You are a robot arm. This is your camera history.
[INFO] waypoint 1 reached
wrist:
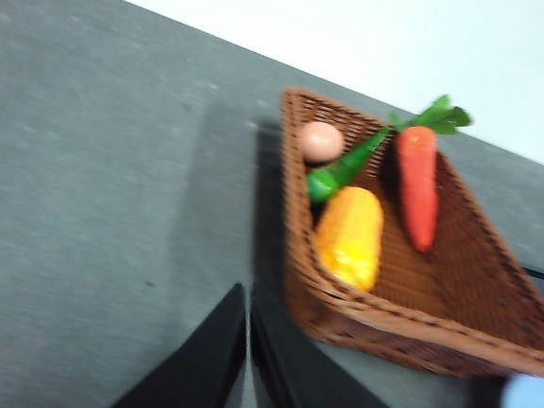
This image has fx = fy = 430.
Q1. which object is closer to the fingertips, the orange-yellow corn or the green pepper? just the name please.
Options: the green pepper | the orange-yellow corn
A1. the orange-yellow corn

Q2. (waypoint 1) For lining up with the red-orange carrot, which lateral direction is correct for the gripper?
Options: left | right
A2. right

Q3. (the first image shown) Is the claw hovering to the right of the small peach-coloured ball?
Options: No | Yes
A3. No

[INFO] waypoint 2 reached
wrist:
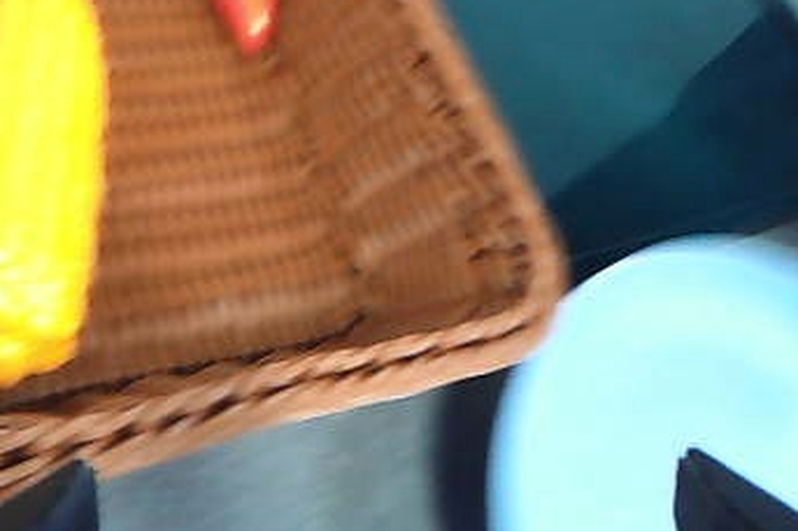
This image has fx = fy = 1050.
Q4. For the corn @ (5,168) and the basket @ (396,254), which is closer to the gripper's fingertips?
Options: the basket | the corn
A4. the corn

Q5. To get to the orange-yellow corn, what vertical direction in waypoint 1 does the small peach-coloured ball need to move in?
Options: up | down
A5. down

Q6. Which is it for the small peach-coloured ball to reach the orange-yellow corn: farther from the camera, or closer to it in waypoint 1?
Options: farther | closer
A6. closer

